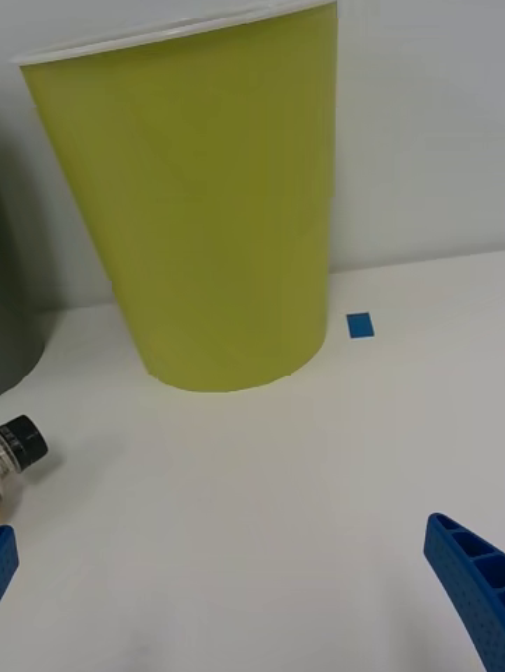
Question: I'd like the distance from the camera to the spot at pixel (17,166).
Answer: The depth is 0.491 m.

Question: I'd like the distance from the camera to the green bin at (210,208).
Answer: Close to 0.322 m.

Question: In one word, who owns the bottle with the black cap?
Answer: Unknown

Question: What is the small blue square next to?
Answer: It is next to the base of the yellow-green container.

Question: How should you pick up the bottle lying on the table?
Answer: Grip it gently around its body.

